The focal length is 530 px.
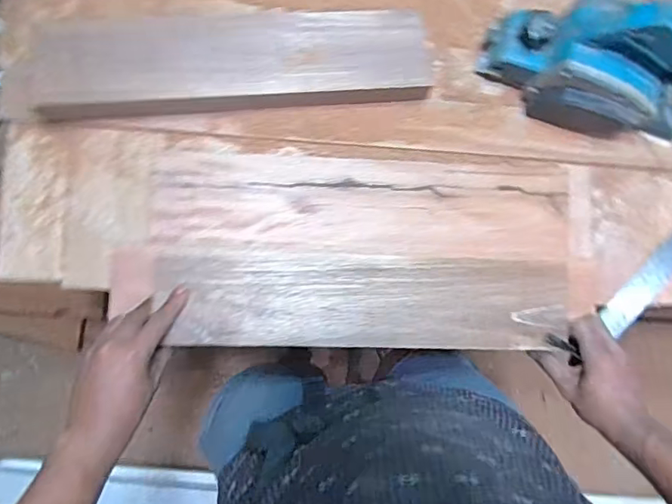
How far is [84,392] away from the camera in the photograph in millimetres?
508

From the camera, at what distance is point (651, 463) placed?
20.21 inches

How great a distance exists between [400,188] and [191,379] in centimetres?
92.7

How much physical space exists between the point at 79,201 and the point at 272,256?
0.254 m

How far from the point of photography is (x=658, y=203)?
0.709m

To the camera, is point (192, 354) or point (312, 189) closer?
point (312, 189)

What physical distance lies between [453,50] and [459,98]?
2.52 inches

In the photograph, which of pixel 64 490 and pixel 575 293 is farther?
pixel 575 293

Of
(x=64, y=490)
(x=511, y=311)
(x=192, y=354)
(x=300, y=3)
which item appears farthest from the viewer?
(x=192, y=354)

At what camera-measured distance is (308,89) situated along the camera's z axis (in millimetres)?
649

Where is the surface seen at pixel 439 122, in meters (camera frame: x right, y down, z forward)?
(0.133, -0.166, 0.680)

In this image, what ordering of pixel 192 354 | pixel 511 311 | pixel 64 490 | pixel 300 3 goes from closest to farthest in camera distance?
pixel 64 490, pixel 511 311, pixel 300 3, pixel 192 354

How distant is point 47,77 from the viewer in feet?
1.986

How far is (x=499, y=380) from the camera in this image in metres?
1.415

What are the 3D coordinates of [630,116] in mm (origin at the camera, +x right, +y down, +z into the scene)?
(357, -164, 643)

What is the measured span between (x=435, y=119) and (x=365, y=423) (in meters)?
0.410

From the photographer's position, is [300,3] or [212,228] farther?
[300,3]

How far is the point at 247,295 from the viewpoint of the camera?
579 millimetres

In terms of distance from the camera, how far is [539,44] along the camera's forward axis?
63.8 cm

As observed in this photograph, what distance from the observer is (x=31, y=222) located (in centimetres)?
63.1

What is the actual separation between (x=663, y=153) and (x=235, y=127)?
563 millimetres

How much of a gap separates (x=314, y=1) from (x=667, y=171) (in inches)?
20.45

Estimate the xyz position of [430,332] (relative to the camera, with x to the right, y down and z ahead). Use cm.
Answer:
(10.6, 9.1, 59.9)
